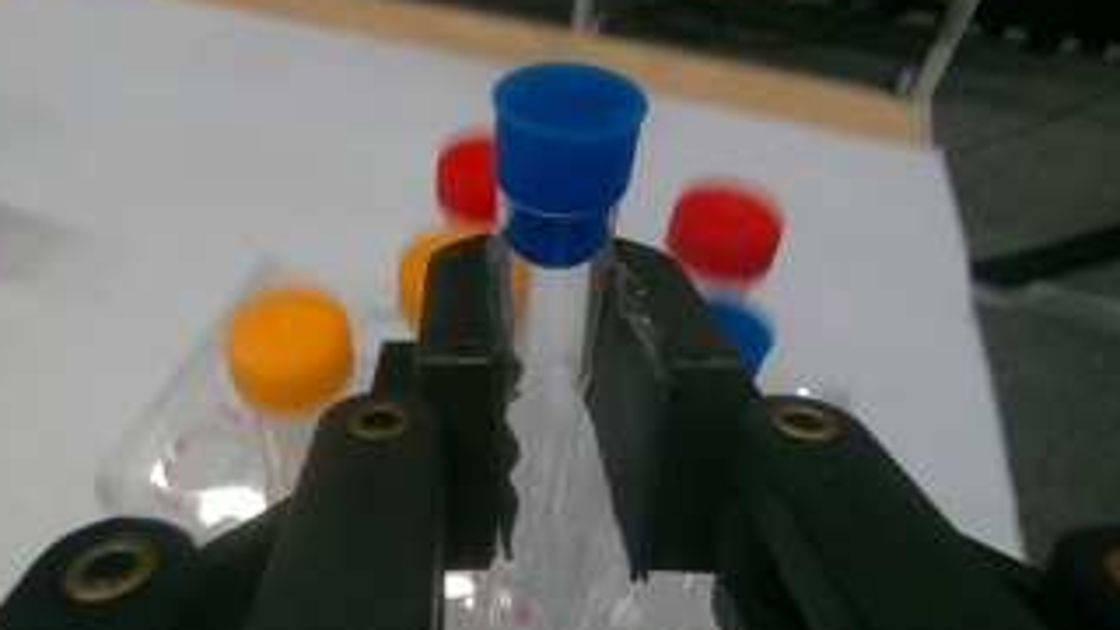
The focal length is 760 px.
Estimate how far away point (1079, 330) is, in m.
1.168
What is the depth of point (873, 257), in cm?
33.0
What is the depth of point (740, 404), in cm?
7.4
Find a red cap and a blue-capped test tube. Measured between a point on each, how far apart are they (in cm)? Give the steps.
Red cap: at (726, 218), depth: about 14.2 cm
Blue-capped test tube: at (572, 110), depth: about 6.7 cm
Offset across the image: about 3.9 cm
Depth offset = 14.2 - 6.7 = 7.5 cm
Distance = sqrt(offset across the image^2 + depth offset^2) = sqrt(3.9^2 + 7.5^2) = 8.5 cm
